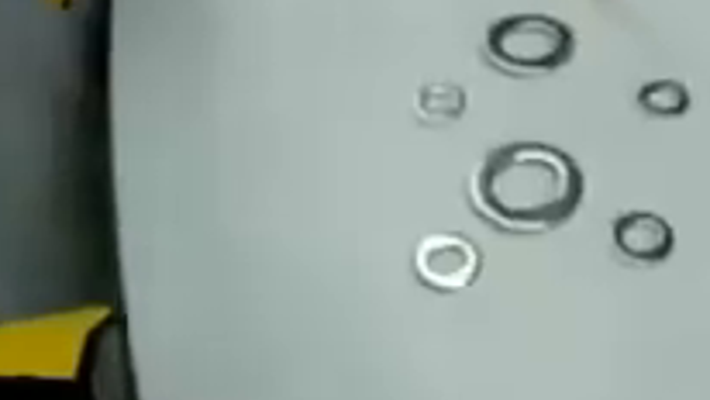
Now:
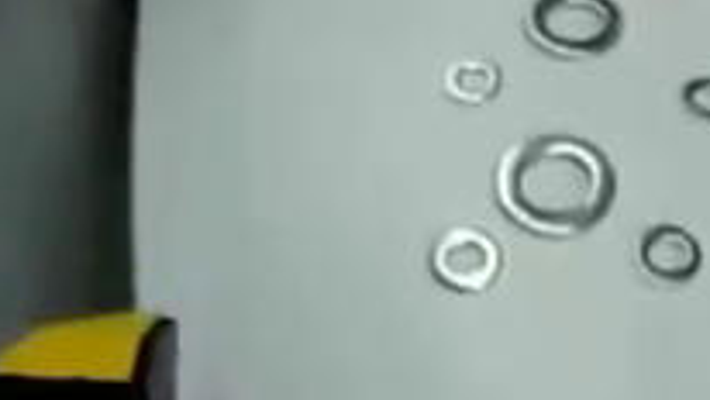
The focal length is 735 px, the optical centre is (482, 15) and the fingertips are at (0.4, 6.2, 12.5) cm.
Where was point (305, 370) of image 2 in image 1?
[296, 376]
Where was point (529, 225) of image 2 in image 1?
[504, 224]
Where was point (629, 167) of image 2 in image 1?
[593, 165]
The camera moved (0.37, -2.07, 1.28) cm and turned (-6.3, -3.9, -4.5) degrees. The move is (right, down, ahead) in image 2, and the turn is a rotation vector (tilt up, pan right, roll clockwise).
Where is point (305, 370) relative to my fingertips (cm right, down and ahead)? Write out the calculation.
In image 1: (296, 376)
Lens distortion: large, but it mostly cancels out here
Without the rotation = (296, 376) rotated by (6.3, 3.9, 4.5) degrees = (333, 263)
Shift in y = 263 - 370 = -107 px
Pixels from centre = 263 - 15 = 248 px
Depth = (focal length × move down - pixels from centre × move ahead) / shift = (735 × (-2.07) - 248 × 1.28) / (-107) = (-1521.45 - 317.44) / (-107) = -1838.89 / (-107) = 17.2 cm
Right of the camera ≈ -4.6 cm
Down from the camera ≈ 9.3 cm
From the fingertips = (right, down, depth) - fingertips = (-4.6, 9.3, 17.2) - (0.4, 6.2, 12.5) = (-5.0, 3.1, 4.7) cm
Is that point where the fingertips would close? no
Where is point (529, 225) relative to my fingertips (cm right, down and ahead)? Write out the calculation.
In image 1: (504, 224)
Lens distortion: small
Without the rotation = (504, 224) rotated by (6.3, 3.9, 4.5) degrees = (540, 143)
Shift in y = 143 - 225 = -82 px
Pixels from centre = 143 - 15 = 128 px
Depth = (focal length × move down - pixels from centre × move ahead) / shift = (735 × (-2.07) - 128 × 1.28) / (-82) = (-1521.45 - 163.84) / (-82) = -1685.29 / (-82) = 20.6 cm
Right of the camera ≈ 1.4 cm
Down from the camera ≈ 6.0 cm
From the fingertips = (right, down, depth) - fingertips = (1.4, 6.0, 20.6) - (0.4, 6.2, 12.5) = (1.0, -0.2, 8.1) cm
Is that point where the fingertips would close? no
